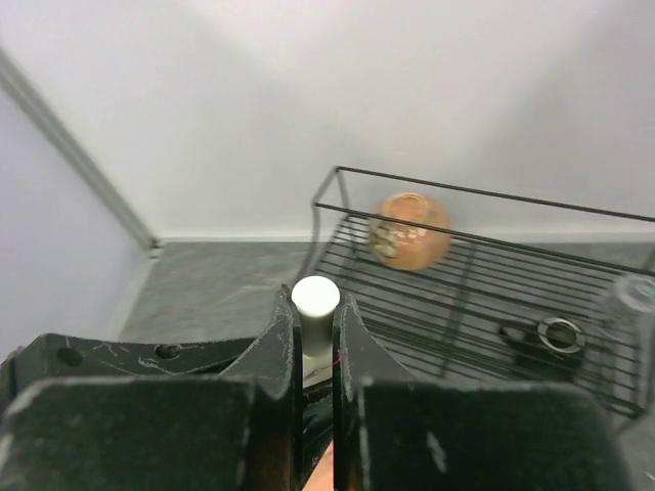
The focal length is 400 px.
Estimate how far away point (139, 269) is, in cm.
91.2
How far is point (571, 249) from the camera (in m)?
0.726
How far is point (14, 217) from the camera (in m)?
0.664
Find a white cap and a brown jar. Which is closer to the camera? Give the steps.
White cap: pixel (314, 294), depth ~ 13.0 cm
Brown jar: pixel (407, 248), depth ~ 56.7 cm
Compare the depths: 13.0 < 56.7
Answer: white cap
